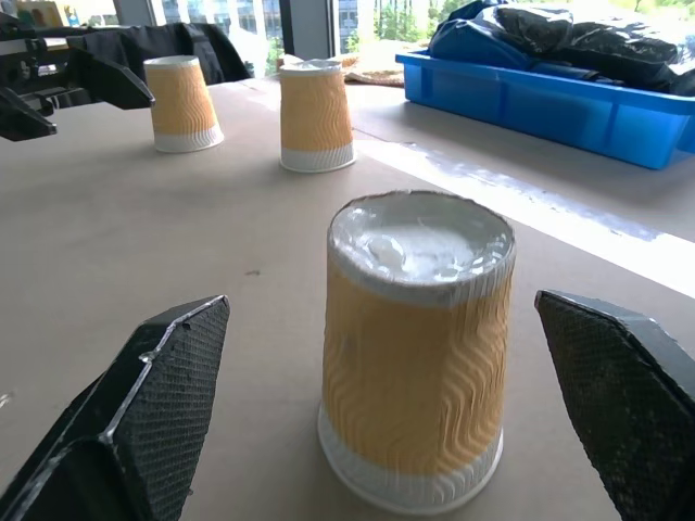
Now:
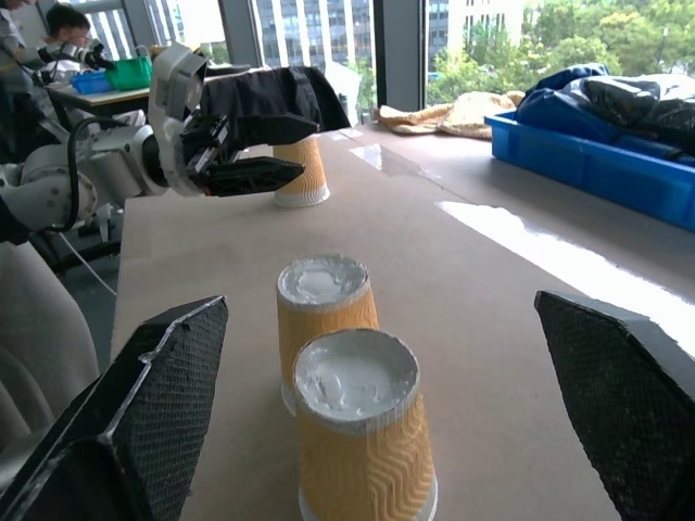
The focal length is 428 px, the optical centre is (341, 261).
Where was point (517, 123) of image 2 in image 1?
[430, 57]
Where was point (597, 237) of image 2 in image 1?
[521, 166]
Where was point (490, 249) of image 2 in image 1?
[408, 182]
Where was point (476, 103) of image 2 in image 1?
[386, 51]
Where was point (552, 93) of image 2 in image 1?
[464, 23]
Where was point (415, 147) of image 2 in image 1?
hidden
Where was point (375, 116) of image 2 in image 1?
[279, 68]
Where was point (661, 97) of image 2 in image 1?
[574, 21]
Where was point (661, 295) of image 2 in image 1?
[594, 215]
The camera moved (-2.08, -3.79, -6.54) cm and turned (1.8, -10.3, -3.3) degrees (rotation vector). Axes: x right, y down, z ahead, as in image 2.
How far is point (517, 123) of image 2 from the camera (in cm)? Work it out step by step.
In image 1: (430, 57)
Lens distortion: small
Corrected for the turn = (430, 57) rotated by (-1.8, 10.3, 3.3) degrees = (524, 70)
Parallax in y = 70 - 123 = -53 px
Pixels from centre = 70 - 261 = -191 px
Depth = (focal length * move down - pixels from centre * move ahead) / parallax = (428 * (-3.79) - (-191) * (-6.54)) / (-53) = (-1622.12 - 1249.14) / (-53) = -2871.26 / (-53) = 54.2 cm
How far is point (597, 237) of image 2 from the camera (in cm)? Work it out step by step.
In image 1: (521, 166)
Lens distortion: small
Corrected for the turn = (521, 166) rotated by (-1.8, 10.3, 3.3) degrees = (624, 185)
Parallax in y = 185 - 237 = -52 px
Pixels from centre = 185 - 261 = -76 px
Depth = (focal length * move down - pixels from centre * move ahead) / parallax = (428 * (-3.79) - (-76) * (-6.54)) / (-52) = (-1622.12 - 497.04) / (-52) = -2119.16 / (-52) = 40.8 cm
